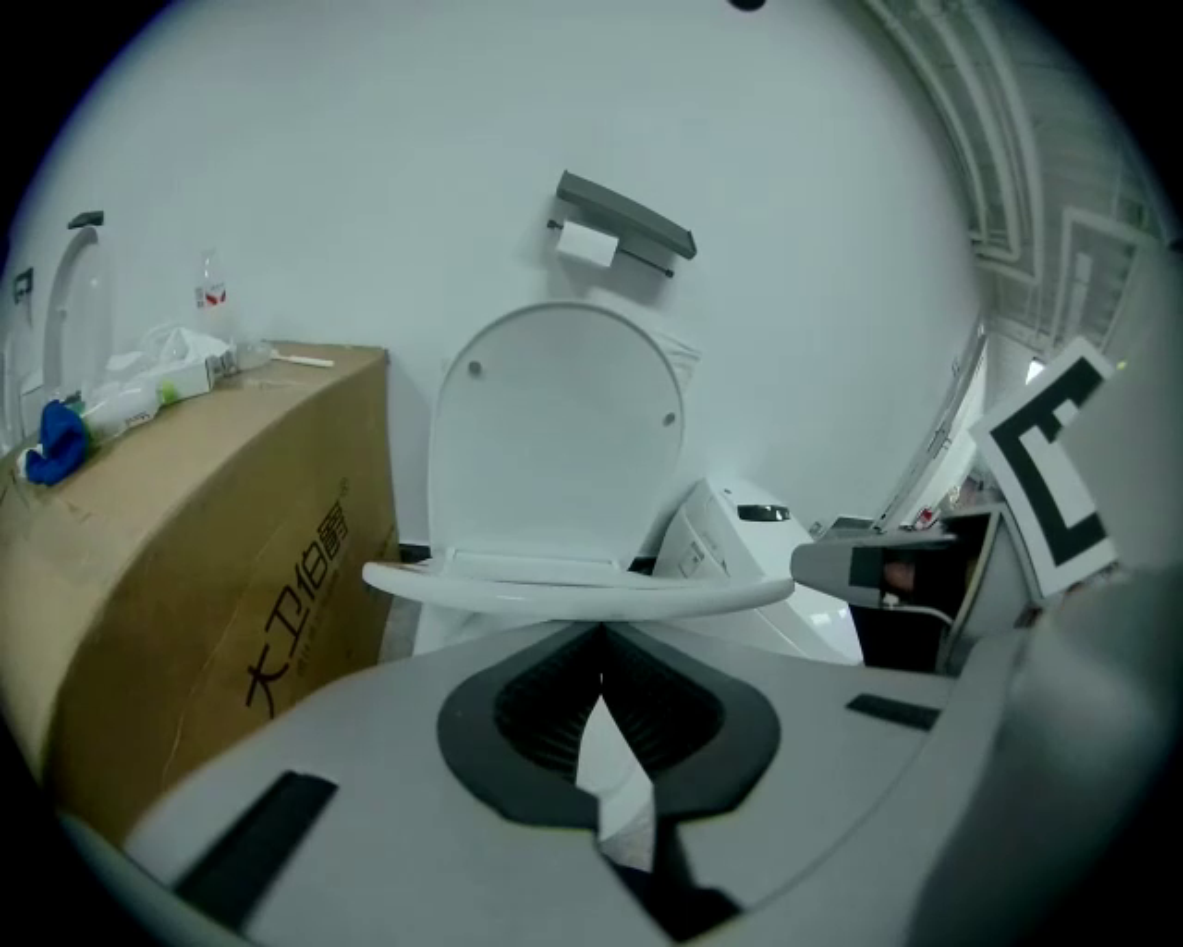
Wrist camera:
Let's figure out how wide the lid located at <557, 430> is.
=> Looks like 345 mm.
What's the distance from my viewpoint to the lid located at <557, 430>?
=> 362 mm, roughly.
